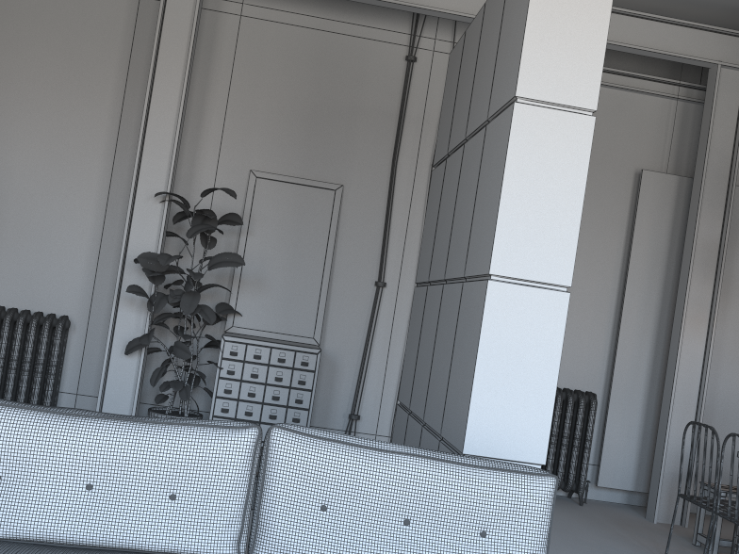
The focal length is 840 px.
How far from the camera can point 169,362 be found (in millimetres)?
6746

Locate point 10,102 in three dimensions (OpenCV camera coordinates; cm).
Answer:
(-304, -148, 708)

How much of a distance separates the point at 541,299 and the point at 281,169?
397cm

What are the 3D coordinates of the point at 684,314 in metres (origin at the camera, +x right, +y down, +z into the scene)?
(2.62, 0.31, 6.96)

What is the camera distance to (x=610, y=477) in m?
7.39

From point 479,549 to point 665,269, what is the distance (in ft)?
17.5

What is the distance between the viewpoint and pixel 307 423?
661 centimetres

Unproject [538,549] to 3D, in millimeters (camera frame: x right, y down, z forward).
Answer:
(564, 910, 2776)

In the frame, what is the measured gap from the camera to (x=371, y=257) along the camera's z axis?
7381 mm

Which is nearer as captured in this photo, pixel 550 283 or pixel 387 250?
pixel 550 283

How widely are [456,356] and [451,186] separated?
1.29m

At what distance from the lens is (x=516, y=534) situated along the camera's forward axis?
278cm

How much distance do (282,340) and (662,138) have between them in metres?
3.92

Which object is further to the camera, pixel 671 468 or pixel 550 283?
pixel 671 468

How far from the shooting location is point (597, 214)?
7.62 m

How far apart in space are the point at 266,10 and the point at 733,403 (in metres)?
5.43

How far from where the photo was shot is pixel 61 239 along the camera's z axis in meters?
7.10

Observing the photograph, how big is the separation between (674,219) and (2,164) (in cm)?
587

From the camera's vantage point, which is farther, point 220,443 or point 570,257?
point 570,257

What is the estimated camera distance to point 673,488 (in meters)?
6.98

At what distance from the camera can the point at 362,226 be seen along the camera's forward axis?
7.38m

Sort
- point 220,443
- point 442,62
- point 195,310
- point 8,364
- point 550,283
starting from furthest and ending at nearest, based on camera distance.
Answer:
point 442,62 > point 8,364 > point 195,310 > point 550,283 > point 220,443

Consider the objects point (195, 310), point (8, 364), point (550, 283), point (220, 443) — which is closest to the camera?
point (220, 443)
